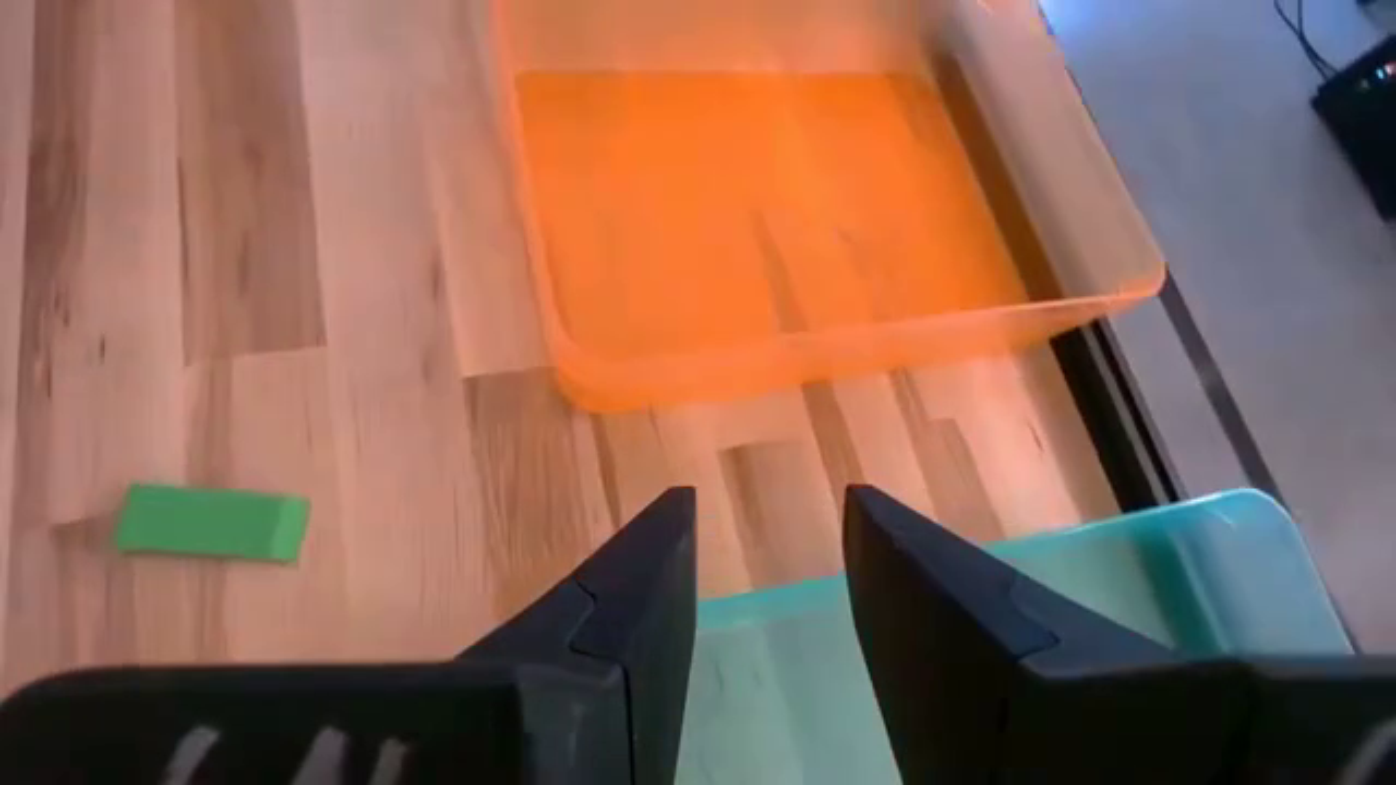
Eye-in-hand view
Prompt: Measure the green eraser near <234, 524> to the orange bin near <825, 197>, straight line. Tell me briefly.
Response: About 10.9 in, straight-line.

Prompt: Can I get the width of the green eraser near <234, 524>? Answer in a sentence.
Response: I'd estimate 0.8 in.

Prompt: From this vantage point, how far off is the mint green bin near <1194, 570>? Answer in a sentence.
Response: The depth is 11.7 in.

